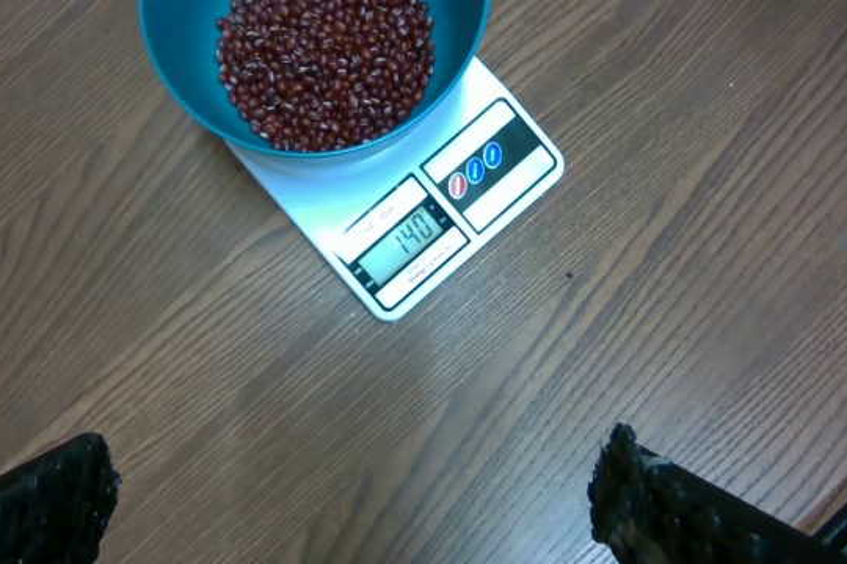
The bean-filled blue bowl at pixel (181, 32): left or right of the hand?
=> left
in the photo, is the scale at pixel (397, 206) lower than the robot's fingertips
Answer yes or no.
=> No.
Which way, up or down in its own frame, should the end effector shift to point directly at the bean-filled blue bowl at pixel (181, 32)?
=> up
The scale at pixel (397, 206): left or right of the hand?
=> right
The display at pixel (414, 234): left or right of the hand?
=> right
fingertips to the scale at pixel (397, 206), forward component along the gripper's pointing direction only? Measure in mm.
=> 230
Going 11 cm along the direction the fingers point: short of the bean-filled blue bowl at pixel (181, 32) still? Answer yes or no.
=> Yes.
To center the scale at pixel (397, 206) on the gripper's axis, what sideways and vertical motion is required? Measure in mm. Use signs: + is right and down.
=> 22, 23
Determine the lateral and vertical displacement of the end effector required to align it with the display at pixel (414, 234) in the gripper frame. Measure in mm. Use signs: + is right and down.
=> 32, 39
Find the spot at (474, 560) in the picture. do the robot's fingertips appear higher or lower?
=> Higher.
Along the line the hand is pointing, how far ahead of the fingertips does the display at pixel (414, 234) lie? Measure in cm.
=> 22.5
